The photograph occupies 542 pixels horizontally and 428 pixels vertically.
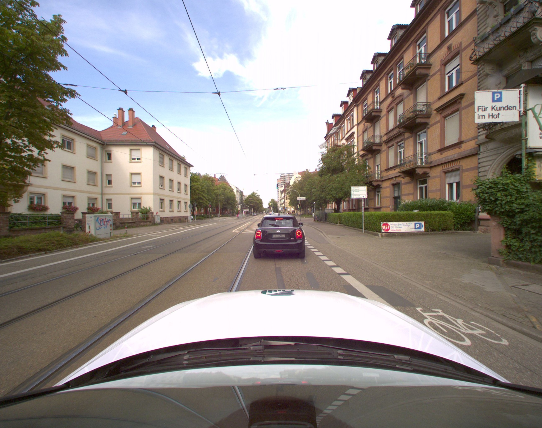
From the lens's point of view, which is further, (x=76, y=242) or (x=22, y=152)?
(x=76, y=242)

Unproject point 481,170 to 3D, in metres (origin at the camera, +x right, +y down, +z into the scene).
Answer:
(11.33, -2.31, 11.10)

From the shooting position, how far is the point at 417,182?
1623cm

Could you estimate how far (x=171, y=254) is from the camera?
791 cm

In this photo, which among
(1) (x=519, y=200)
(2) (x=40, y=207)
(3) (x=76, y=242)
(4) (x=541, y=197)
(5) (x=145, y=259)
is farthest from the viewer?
(2) (x=40, y=207)

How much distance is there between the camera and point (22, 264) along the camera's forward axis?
664 centimetres

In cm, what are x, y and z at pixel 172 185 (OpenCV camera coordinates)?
(-1542, -404, 3047)

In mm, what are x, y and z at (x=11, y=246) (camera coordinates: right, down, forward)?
(-9882, 1263, 7613)

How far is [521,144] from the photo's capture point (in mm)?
4911

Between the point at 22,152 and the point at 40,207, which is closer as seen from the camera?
the point at 22,152

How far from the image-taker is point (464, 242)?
8.62m

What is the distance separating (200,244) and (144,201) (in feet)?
64.2

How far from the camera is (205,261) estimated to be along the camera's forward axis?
21.6 feet

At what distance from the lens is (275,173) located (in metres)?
36.6

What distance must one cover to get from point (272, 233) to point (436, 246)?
6790mm

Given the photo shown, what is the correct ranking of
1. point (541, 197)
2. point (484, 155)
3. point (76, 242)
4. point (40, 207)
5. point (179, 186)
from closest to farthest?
point (541, 197) < point (76, 242) < point (484, 155) < point (40, 207) < point (179, 186)

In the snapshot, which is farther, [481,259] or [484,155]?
[484,155]

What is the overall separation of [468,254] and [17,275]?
12.9 m

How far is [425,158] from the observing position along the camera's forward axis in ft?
51.3

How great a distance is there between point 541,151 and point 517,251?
2.39 meters

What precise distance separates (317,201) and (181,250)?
628 inches

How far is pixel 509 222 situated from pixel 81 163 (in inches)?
1268

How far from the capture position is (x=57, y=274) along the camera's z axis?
529cm
